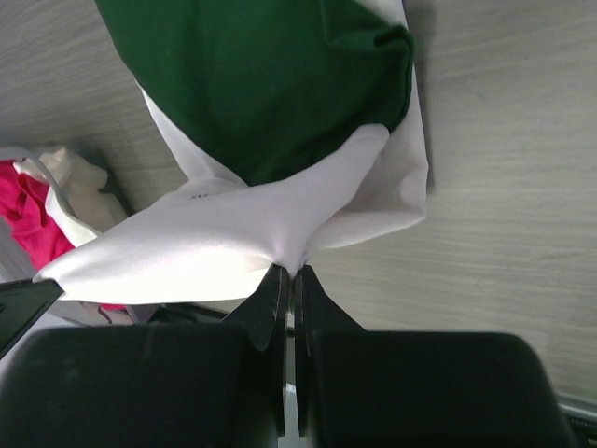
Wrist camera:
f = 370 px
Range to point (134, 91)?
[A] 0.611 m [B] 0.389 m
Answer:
B
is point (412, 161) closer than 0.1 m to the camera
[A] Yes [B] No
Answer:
B
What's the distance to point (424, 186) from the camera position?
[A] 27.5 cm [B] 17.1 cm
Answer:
A
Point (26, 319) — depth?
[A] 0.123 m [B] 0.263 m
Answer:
B
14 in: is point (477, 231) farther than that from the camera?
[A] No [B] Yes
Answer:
A
